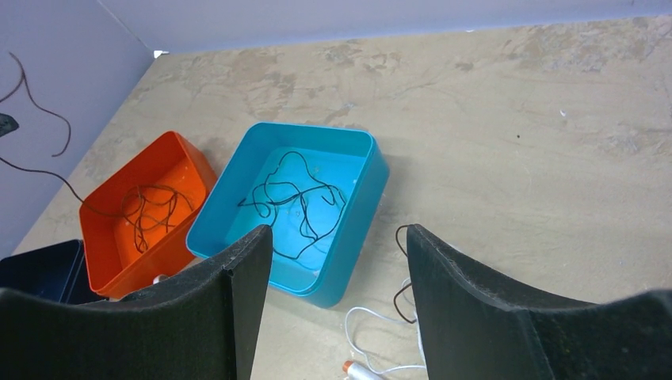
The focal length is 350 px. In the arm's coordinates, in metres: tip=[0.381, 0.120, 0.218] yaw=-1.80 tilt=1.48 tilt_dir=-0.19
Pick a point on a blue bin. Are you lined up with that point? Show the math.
Blue bin: pixel (285, 150)
Where the gripper would land if lowered vertically: (425, 328)
Error right in the image ~ -0.159 m
Error up in the image ~ 0.246 m
Image right, in the arm's axes = (cos(yaw), sin(yaw)) = (cos(-1.80), sin(-1.80)) = (-0.227, -0.974)
Image up, in the arm's axes = (-sin(yaw), cos(yaw)) = (0.974, -0.227)
Move = error right * image right + error up * image up = -0.159 * (-0.227, -0.974) + 0.246 * (0.974, -0.227) = (0.276, 0.099) m
Target = tip + move = (0.381, 0.120) + (0.276, 0.099) = (0.657, 0.219) m
Distance to move = sqrt(0.276**2 + 0.099**2) = 0.293 m
Lined up (within 0.02 m)? 0.293 >= 0.02, so no
